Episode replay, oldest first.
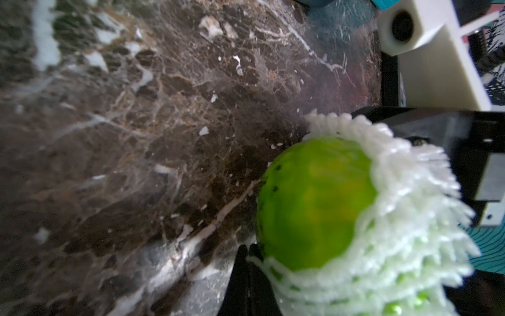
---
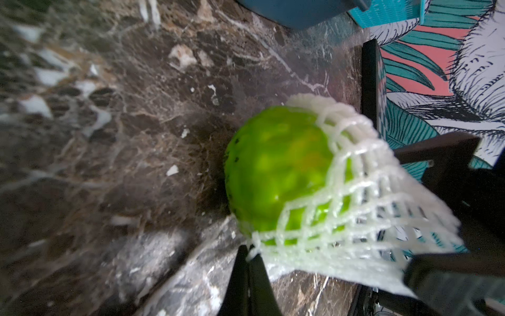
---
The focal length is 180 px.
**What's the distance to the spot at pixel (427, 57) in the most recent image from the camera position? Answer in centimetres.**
49.1

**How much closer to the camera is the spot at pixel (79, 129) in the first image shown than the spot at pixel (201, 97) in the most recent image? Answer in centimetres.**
4.0

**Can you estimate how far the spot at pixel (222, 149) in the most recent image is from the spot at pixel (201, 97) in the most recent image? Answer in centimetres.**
3.3

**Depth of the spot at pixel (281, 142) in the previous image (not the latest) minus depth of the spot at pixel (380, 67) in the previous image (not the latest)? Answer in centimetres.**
-24.2

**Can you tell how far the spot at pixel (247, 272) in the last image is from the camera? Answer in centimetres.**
7.3

